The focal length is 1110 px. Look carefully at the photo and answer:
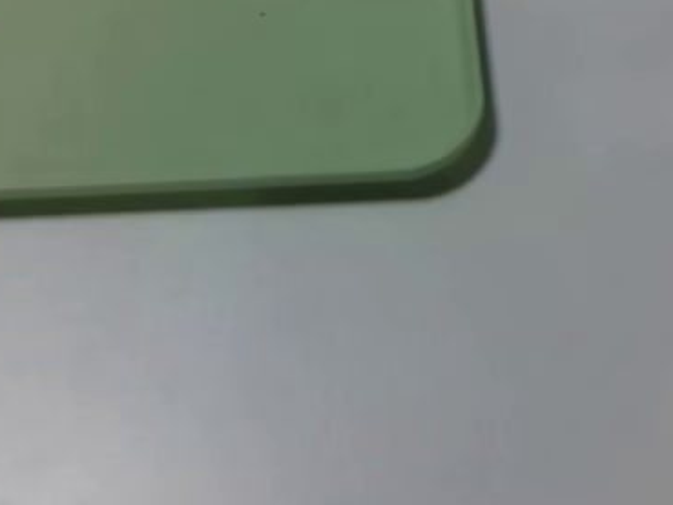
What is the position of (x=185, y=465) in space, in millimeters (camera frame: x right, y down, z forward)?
(-49, 69, 366)

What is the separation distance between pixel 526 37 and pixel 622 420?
0.167 m

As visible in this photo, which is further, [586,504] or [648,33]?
[648,33]

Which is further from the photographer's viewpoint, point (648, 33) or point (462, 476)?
point (648, 33)

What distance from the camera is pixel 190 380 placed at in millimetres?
383

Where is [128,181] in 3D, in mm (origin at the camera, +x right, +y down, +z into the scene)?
(-80, -27, 425)

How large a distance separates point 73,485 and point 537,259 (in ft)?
0.574

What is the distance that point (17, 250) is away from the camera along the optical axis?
0.418m

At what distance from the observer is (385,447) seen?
364 mm

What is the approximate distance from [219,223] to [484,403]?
121mm

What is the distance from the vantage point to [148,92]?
0.443m

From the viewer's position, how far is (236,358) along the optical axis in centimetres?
38.6

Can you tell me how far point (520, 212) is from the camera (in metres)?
0.409

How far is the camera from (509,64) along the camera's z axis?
0.443m

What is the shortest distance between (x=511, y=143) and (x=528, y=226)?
3.8 cm

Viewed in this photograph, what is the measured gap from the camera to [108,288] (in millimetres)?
406

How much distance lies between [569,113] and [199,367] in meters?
0.172

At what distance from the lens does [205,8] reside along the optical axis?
0.460m

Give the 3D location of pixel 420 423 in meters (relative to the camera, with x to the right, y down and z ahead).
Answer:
(0.027, 0.056, 0.368)

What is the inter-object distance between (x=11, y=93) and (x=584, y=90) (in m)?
0.229
